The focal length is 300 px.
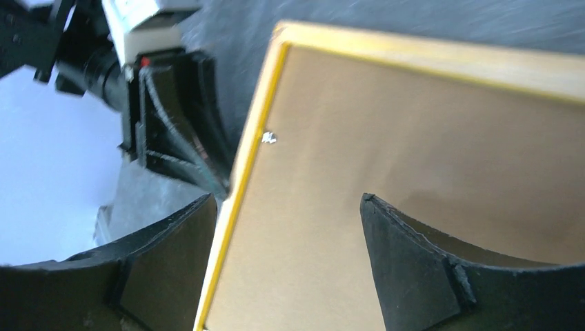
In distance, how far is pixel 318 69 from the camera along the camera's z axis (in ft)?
0.711

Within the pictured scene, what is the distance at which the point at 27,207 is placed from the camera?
59.3 cm

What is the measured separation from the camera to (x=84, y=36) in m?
0.266

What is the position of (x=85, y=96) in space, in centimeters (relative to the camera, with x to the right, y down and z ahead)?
(-39.1, -13.3, 56.4)

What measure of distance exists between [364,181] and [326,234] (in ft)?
0.168

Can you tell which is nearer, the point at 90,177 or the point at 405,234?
the point at 405,234

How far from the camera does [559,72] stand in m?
0.121

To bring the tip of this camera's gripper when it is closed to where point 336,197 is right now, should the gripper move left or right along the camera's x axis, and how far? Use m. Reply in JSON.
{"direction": "right", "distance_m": 0.033}

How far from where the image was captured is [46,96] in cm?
52.8

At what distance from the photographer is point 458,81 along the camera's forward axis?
15.4 cm

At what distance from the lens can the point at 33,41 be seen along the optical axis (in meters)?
0.230

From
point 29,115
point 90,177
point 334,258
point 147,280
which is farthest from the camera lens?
point 90,177

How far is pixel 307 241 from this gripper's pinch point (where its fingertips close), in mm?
86

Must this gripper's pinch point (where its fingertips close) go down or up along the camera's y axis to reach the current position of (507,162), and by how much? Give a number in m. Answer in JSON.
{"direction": "up", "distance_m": 0.019}

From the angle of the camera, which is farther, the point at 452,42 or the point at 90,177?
the point at 90,177

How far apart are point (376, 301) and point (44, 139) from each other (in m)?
0.653

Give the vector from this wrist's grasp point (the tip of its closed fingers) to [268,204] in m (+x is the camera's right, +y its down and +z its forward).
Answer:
(-0.018, 0.015, 0.101)

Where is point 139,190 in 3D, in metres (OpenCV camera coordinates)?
(-0.253, 0.040, 0.496)

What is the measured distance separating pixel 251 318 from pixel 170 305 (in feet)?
0.618

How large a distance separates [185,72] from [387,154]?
0.597ft

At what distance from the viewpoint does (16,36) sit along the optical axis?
0.222 metres

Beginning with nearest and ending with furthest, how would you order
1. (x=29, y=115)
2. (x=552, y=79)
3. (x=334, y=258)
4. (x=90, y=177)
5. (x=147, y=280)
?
(x=147, y=280), (x=552, y=79), (x=334, y=258), (x=29, y=115), (x=90, y=177)

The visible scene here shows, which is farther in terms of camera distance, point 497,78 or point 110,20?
point 110,20

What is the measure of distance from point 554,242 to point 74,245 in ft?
2.782

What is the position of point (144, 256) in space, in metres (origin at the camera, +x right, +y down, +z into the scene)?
(-0.038, 0.023, 0.076)

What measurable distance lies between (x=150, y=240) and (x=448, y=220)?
14.3cm

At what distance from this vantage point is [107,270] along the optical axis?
62mm
